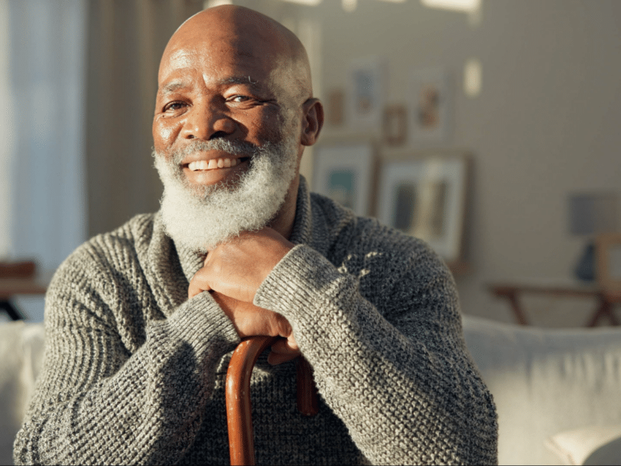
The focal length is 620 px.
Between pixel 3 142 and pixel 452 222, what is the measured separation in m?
2.78

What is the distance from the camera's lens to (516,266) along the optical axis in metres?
3.85

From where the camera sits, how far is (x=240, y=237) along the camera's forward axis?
92 cm

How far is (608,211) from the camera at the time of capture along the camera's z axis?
10.6 ft

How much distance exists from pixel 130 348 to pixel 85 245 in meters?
0.21

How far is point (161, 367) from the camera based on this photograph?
833 mm

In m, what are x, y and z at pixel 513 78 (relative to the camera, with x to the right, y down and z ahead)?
(1.23, -0.93, 3.79)

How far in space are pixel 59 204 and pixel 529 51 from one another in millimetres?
3018

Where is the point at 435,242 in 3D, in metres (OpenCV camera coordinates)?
(0.80, 0.06, 4.00)

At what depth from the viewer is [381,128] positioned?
4.30 metres

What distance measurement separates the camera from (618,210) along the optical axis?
10.6 ft

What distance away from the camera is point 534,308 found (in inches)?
149

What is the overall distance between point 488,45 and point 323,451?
340cm

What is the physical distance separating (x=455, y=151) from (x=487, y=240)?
60 centimetres

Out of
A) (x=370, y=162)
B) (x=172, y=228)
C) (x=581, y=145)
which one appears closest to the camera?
(x=172, y=228)

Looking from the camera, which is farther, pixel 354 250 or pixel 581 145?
pixel 581 145

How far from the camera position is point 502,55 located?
383 centimetres

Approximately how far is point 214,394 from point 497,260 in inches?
126

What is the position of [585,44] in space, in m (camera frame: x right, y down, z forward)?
(1.56, -1.07, 3.56)

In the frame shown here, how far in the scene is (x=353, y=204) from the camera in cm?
428

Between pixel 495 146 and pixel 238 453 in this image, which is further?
pixel 495 146

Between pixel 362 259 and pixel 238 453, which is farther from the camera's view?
pixel 362 259

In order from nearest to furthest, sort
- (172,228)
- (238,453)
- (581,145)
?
(238,453), (172,228), (581,145)
